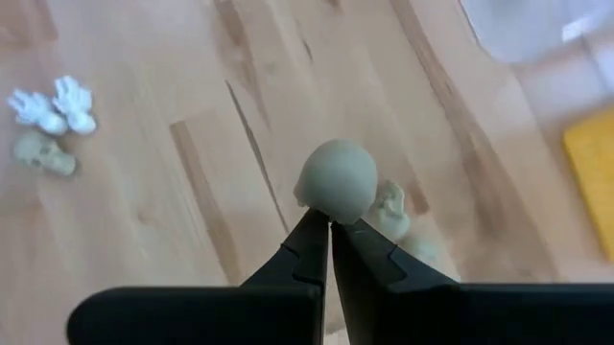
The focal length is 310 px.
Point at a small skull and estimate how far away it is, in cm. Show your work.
Location: (36, 151)
Opposite edges: (38, 169), (53, 140)
Apparent span = √((53 − 38)² + (169 − 140)²) = 33 px
Real span ≈ 1.9 cm
Depth = focal length × real span ÷ apparent span = 310 × 1.9 ÷ 33 = 17.8 cm
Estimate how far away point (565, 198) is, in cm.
19.6
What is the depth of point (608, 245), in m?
0.188
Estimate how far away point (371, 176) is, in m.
0.098
